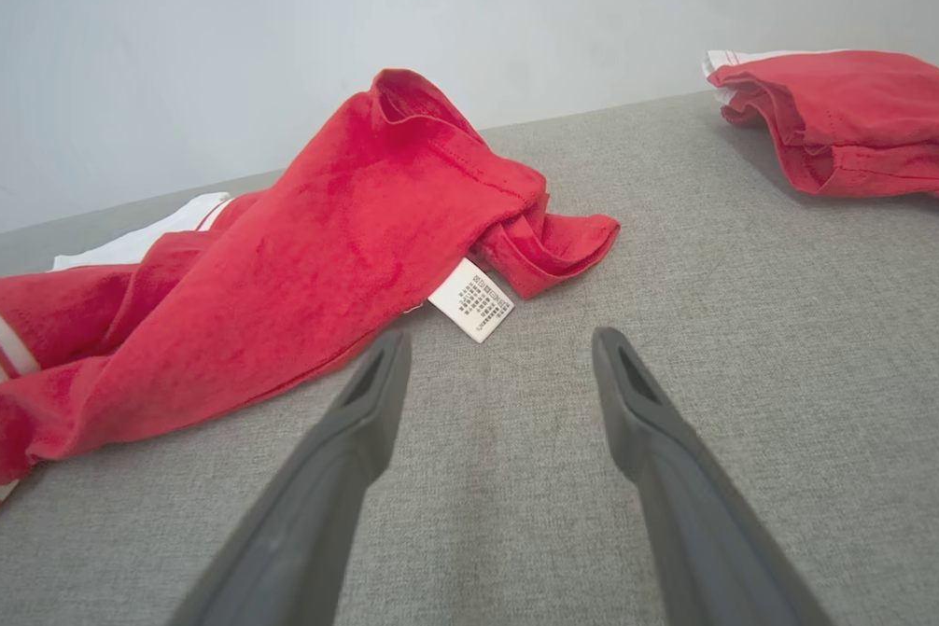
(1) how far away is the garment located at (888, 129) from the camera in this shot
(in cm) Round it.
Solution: 21 centimetres
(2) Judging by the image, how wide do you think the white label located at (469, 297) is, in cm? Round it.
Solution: 3 centimetres
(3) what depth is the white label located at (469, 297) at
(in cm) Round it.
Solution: 21 centimetres
